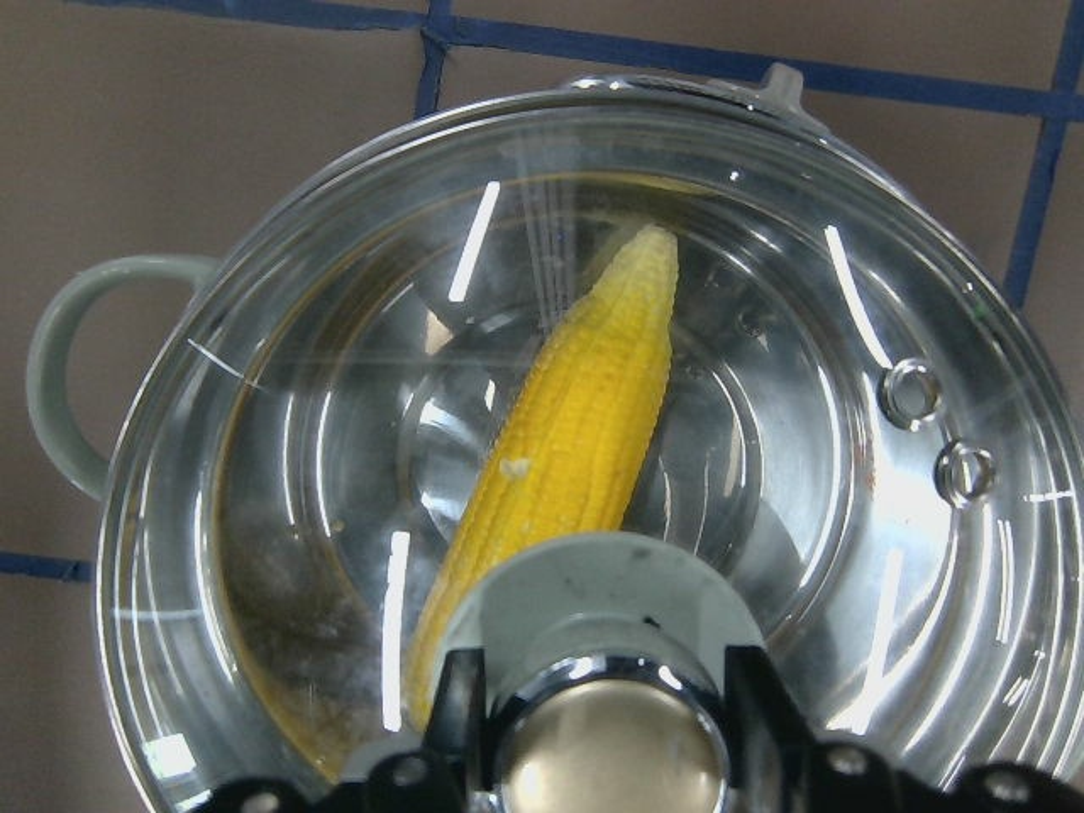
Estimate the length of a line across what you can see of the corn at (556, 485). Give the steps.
Physical span ~ 4.6 cm
Endpoints: (491, 455), (622, 516)
Span in pixels = sqrt((622 - 491)**2 + (516 - 455)**2) = 145 px
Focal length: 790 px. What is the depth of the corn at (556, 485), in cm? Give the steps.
Distance from the camera = focal length * physical span / span in pixels = 790 * 4.6 / 145 = 25.1 cm
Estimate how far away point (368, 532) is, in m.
0.28
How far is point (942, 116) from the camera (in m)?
0.30
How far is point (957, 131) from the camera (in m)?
0.30
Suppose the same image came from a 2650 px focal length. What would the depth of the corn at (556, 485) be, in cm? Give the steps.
Distance from the camera = focal length * physical span / span in pixels = 2650 * 4.6 / 145 = 84.1 cm
